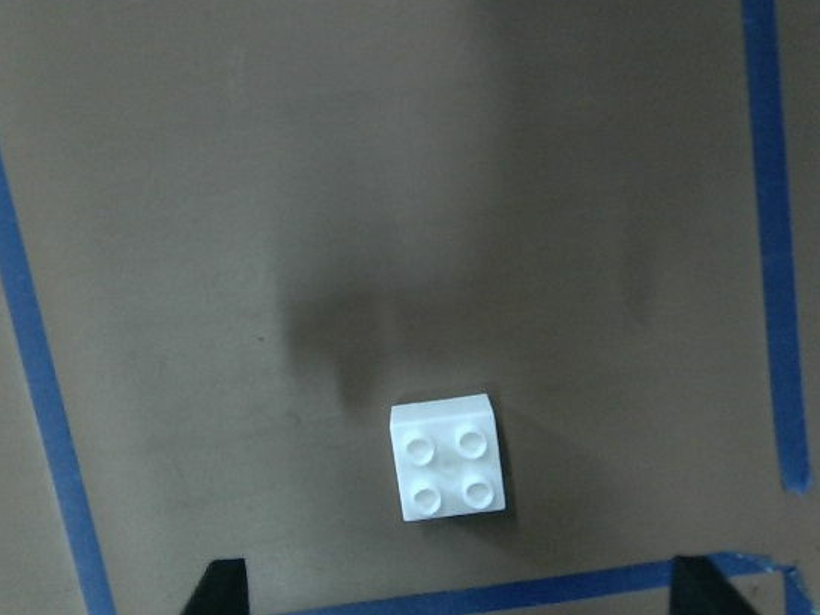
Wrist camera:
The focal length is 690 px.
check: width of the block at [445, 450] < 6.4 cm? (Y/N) Y
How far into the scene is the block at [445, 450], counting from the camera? 20.8 cm
